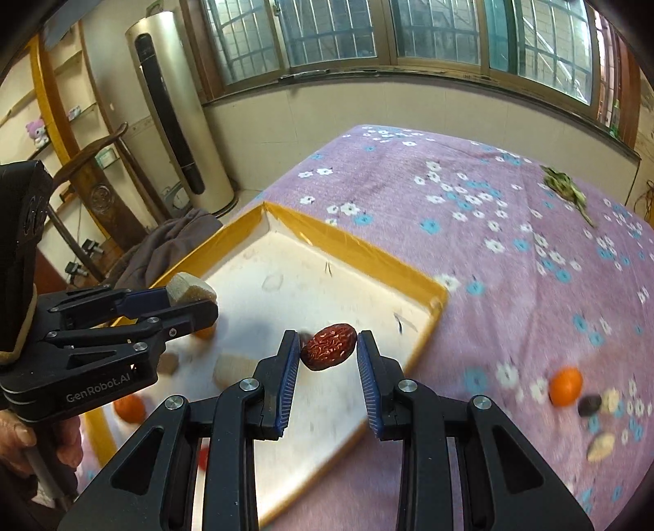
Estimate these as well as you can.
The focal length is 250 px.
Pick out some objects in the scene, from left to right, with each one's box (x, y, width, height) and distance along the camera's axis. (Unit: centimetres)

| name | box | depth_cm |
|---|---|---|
| dark gray cloth | [107, 209, 115, 81] | 59.5 |
| dark oval nut | [300, 324, 57, 47] | 11.5 |

